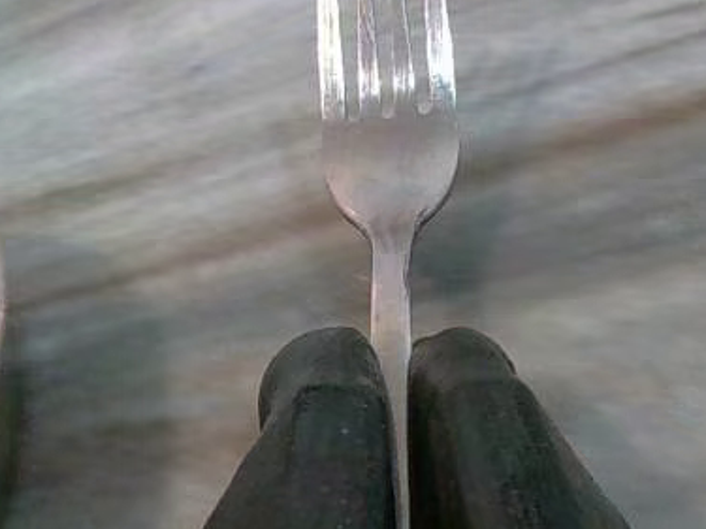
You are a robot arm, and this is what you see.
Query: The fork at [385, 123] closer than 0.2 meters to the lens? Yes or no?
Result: Yes.
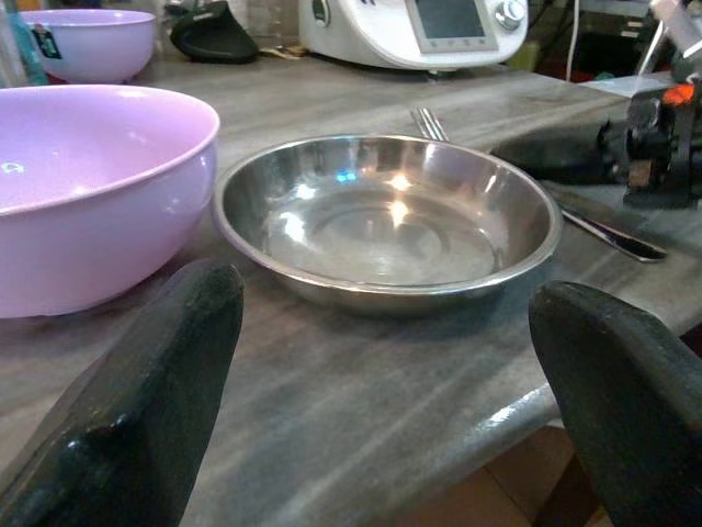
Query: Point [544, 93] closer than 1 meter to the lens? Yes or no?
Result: Yes.
